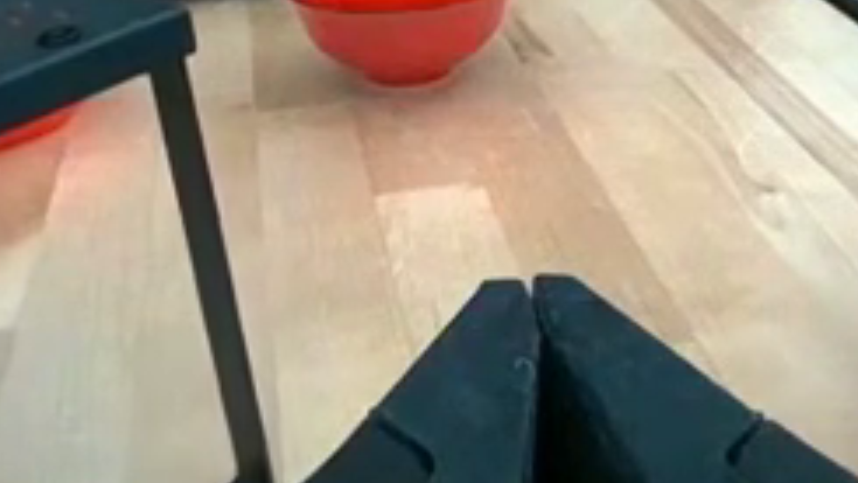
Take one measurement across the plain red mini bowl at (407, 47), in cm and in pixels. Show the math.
True span ≈ 8.9 cm
Opposite edges: (318, 46), (499, 25)
Apparent span = √((499 - 318)² + (46 - 25)²) = 182 px
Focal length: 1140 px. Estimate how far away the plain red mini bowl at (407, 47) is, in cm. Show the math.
Depth = focal length × true span / apparent span = 1140 × 8.9 / 182 = 55.7 cm
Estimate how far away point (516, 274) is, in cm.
41.9
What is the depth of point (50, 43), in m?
0.248
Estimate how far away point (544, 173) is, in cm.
48.9
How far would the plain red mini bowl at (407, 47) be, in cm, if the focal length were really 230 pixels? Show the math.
Depth = focal length × true span / apparent span = 230 × 8.9 / 182 = 11.2 cm
